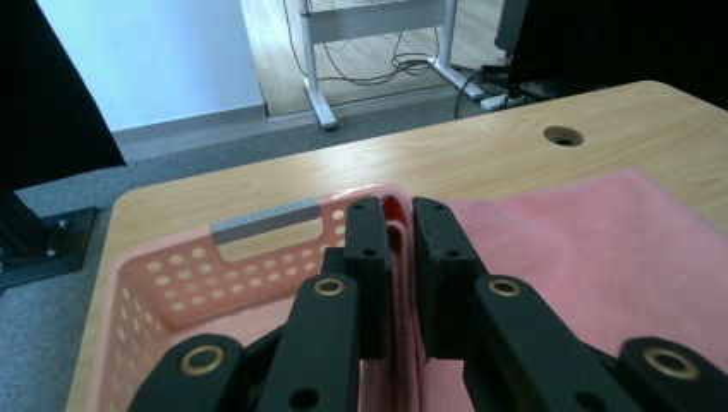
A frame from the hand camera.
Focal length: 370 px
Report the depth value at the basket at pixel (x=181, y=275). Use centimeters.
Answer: 26.8 centimeters
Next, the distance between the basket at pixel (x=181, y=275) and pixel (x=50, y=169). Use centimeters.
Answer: 114.4 centimeters
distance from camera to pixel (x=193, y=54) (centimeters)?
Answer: 150.5 centimeters
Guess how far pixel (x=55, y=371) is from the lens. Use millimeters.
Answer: 923 millimeters
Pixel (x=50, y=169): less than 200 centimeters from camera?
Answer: yes
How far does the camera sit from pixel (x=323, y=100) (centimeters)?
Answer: 182.6 centimeters
